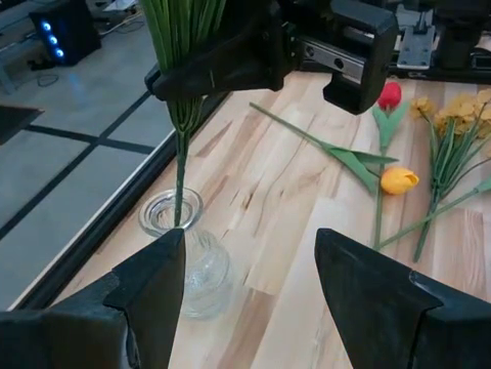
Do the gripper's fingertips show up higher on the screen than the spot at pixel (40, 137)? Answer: No
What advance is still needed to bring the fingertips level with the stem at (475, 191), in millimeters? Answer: 264
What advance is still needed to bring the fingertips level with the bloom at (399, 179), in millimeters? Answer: 271
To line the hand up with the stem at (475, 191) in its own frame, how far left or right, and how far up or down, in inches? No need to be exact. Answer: right: 11, then down: 3
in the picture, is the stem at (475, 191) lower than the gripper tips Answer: No
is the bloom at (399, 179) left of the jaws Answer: No
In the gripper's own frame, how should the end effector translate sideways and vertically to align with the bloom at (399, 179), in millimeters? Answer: right: 199, then down: 68
